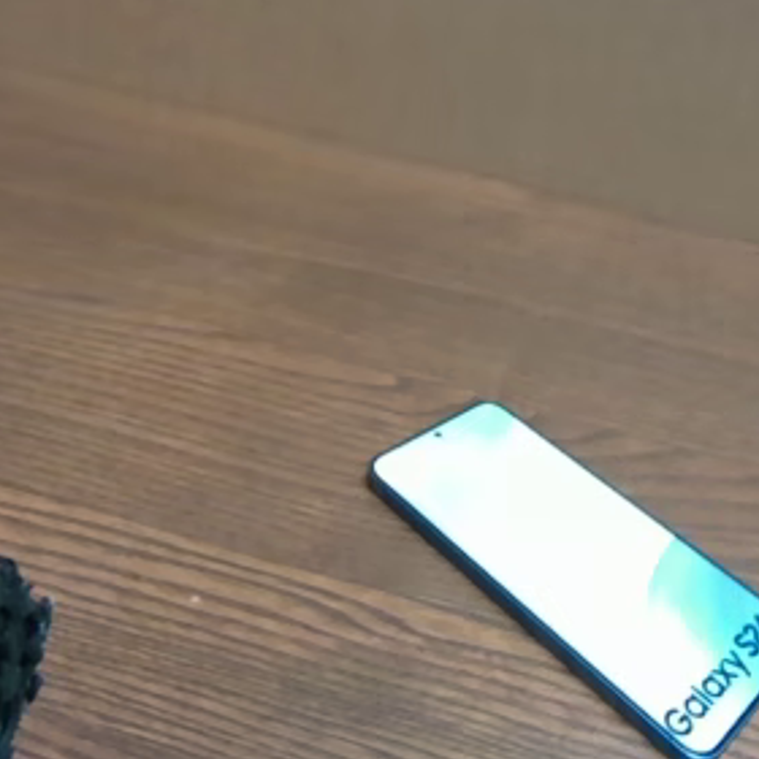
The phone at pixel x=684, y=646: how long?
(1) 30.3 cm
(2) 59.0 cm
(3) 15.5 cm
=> 3
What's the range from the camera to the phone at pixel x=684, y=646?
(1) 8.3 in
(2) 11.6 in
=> 2
